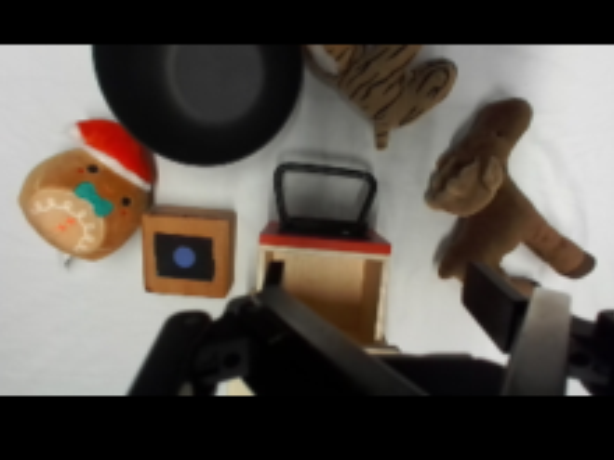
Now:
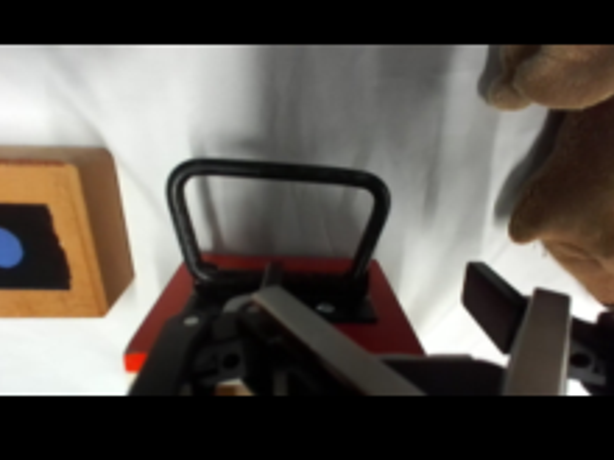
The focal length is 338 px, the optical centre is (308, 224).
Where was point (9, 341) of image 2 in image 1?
[157, 310]
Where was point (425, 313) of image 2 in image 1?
[394, 316]
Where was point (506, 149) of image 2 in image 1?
[438, 228]
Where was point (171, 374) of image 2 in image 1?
on the gripper
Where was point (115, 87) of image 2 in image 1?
[245, 184]
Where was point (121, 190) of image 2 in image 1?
[237, 233]
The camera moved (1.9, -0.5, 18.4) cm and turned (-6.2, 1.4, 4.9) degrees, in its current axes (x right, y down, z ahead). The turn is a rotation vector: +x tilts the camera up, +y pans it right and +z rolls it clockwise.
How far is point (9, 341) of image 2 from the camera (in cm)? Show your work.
In image 1: (157, 310)
Lens distortion: small
Without the rotation = (157, 310) rotated by (6.2, -1.4, -4.9) degrees = (157, 285)
Disparity in x = 157 - 9 = 148 px
Pixels from centre = 157 - 308 = -151 px
Depth = (focal length · move right - pixels from centre · move ahead) / disparity = (338 · 1.9 - (-151) · 18.4) / 148 = (642.2 - (-2778.4)) / 148 = 3420.6 / 148 = 23.1 cm
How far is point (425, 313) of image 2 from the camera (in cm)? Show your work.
In image 1: (394, 316)
Lens distortion: small
Without the rotation = (394, 316) rotated by (6.2, -1.4, -4.9) degrees = (389, 270)
Disparity in y = 270 - 313 = -43 px
Pixels from centre = 270 - 224 = 46 px
Depth = (focal length · move down - pixels from centre · move ahead) / disparity = (338 · (-0.5) - 46 · 18.4) / (-43) = (-169 - 846.4) / (-43) = -1015.4 / (-43) = 23.6 cm
